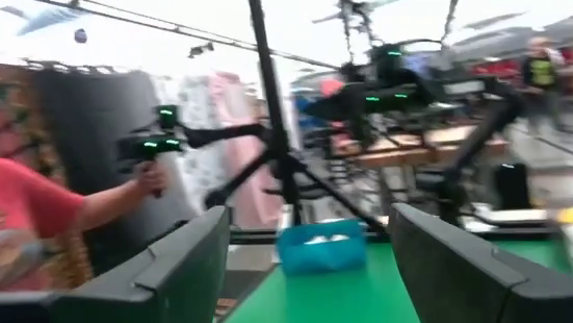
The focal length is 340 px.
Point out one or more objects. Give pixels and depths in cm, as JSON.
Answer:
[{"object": "tripod", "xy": [274, 130], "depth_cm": 85.1}]

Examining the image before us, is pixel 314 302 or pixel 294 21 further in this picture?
pixel 294 21

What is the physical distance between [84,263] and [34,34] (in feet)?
4.997

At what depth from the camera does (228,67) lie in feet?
12.534

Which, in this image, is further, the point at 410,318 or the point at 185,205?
the point at 185,205

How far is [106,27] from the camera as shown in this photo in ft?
8.294

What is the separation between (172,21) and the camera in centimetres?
299.9

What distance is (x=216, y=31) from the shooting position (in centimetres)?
348.0

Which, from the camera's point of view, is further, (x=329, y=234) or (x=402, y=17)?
(x=402, y=17)

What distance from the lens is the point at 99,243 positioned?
2.372 meters

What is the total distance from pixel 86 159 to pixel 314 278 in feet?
7.473

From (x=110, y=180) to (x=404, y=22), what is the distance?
12.487 feet

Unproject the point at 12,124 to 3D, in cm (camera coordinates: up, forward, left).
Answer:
(22.9, 204.8, 169.9)

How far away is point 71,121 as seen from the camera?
233.9 centimetres

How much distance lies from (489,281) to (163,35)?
3.307m

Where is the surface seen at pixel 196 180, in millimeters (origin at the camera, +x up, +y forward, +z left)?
(-179, 3138, 844)

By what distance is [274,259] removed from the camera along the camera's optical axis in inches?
33.00

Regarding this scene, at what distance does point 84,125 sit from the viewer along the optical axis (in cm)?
240.8
